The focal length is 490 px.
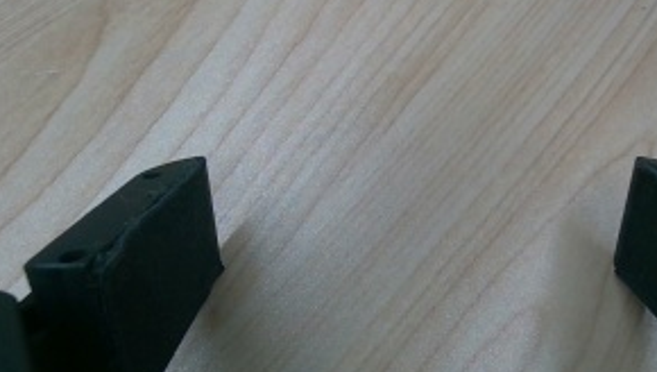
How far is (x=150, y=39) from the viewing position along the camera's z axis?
0.130 m

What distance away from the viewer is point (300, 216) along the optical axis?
0.106m

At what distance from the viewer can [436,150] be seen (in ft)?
0.357

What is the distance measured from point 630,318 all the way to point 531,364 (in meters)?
0.022

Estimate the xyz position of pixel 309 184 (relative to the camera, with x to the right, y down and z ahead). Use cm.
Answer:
(-0.4, 0.0, 10.9)

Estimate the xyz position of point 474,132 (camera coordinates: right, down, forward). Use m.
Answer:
(0.033, -0.012, 0.110)

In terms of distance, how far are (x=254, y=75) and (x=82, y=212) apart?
48 mm

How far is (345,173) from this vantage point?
109mm

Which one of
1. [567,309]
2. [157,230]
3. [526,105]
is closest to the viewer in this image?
[157,230]

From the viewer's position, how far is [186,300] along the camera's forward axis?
79 millimetres

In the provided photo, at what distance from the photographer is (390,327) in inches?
3.69

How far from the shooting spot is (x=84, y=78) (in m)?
0.127

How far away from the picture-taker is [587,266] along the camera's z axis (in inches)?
3.70

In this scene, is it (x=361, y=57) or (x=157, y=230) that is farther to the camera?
(x=361, y=57)

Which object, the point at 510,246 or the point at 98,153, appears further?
the point at 98,153

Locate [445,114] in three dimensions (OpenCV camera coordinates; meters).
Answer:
(0.027, -0.017, 0.112)

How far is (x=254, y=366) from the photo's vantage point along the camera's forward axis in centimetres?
9.4

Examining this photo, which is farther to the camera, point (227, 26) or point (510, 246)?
point (227, 26)

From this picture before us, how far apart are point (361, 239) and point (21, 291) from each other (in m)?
0.069

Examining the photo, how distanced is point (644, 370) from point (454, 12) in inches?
3.65

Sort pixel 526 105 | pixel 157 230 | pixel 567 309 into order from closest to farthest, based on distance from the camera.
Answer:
pixel 157 230
pixel 567 309
pixel 526 105

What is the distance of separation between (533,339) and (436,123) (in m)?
0.051

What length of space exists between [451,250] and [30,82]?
0.108 metres
